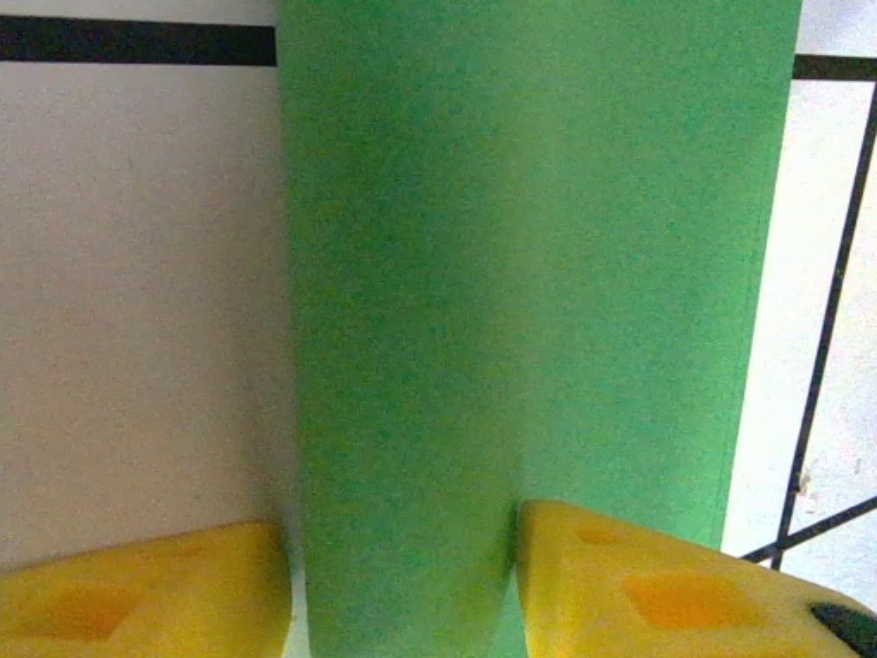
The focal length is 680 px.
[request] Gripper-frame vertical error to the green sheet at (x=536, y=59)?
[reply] 61 mm up.
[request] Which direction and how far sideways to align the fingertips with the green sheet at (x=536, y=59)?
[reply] 17 mm right.
